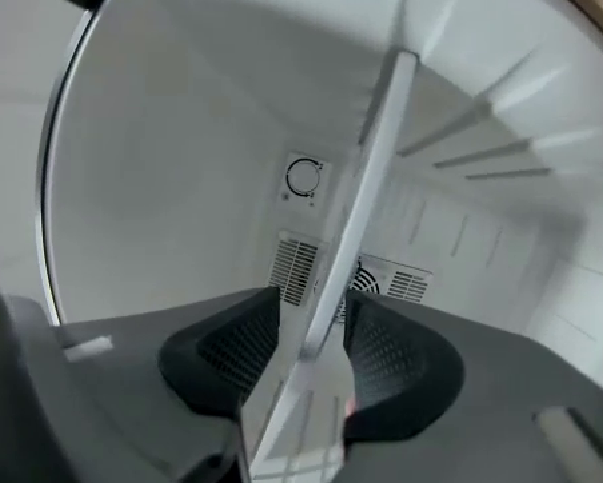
> How far does the spot at pixel <292, 152> sit from the spot at pixel <460, 282>? Use millimetres. Answer in a sentence.
The distance of the spot at pixel <460, 282> from the spot at pixel <292, 152> is about 278 millimeters.
> How far is the spot at pixel <222, 319> from where the picture was taken? Use millimetres. Answer in a sentence.
As far as I can tell, the spot at pixel <222, 319> is 72 millimeters from the camera.
> Is the spot at pixel <460, 282> at less than 90 millimeters from the camera? Yes or no?
No
> depth of the spot at pixel <271, 155>
Use millimetres. Answer in a sentence.
Seen from the camera, the spot at pixel <271, 155> lies at a depth of 231 millimeters.
